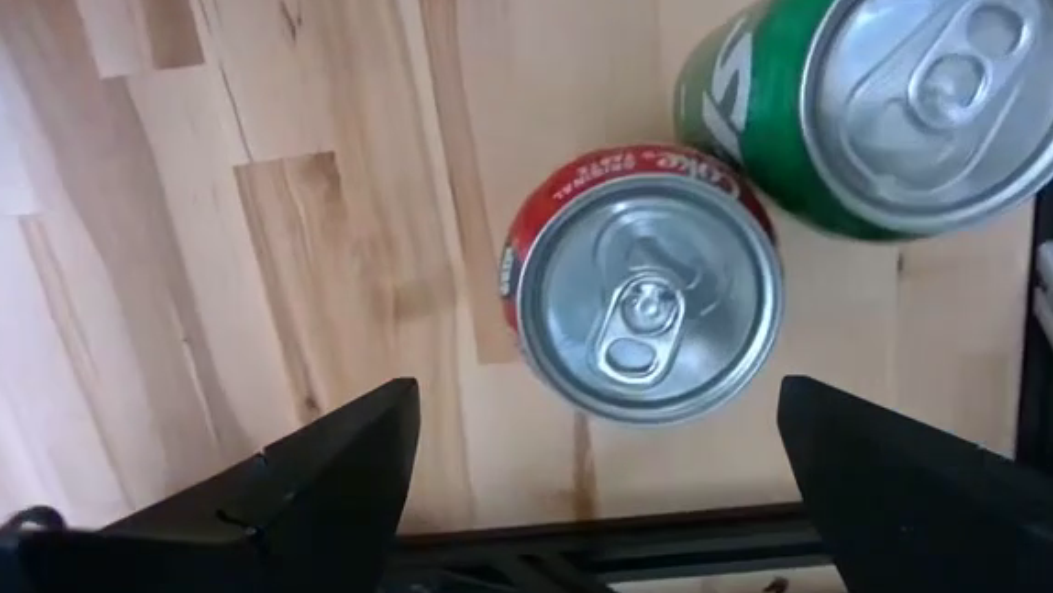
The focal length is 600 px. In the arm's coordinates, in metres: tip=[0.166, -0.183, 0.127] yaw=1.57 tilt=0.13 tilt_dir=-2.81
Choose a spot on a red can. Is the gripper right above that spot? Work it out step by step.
Red can: pixel (648, 298)
Spot straight below the gripper: (602, 376)
Error right in the picture ≈ 0.009 m
Error up in the picture ≈ 0.017 m
Picture right, in the arm's axes = (cos(yaw), sin(yaw)) = (cos(1.57), sin(1.57)) = (0.001, 1.000)
Picture up, in the arm's axes = (-sin(yaw), cos(yaw)) = (-1.000, 0.001)
Move = error right × picture right + error up × picture up = 0.009 × (0.001, 1.000) + 0.017 × (-1.000, 0.001) = (-0.017, 0.009) m
Goal = tip + move = (0.166, -0.183) + (-0.017, 0.009) = (0.149, -0.174) m
Distance to move = √((-0.017)² + 0.009²) = 0.019 m
Lined up (within 0.02 m)? 0.019 < 0.02, so yes
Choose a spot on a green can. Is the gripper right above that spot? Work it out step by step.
Green can: pixel (914, 85)
Spot straight below the gripper: (602, 376)
Error right in the picture ≈ 0.057 m
Error up in the picture ≈ 0.058 m
Picture right, in the arm's axes = (cos(yaw), sin(yaw)) = (cos(1.57), sin(1.57)) = (0.001, 1.000)
Picture up, in the arm's axes = (-sin(yaw), cos(yaw)) = (-1.000, 0.001)
Move = error right × picture right + error up × picture up = 0.057 × (0.001, 1.000) + 0.058 × (-1.000, 0.001) = (-0.058, 0.057) m
Goal = tip + move = (0.166, -0.183) + (-0.058, 0.057) = (0.108, -0.126) m
Distance to move = √((-0.058)² + 0.057²) = 0.081 m
Lined up (within 0.02 m)? 0.081 ≥ 0.02, so no
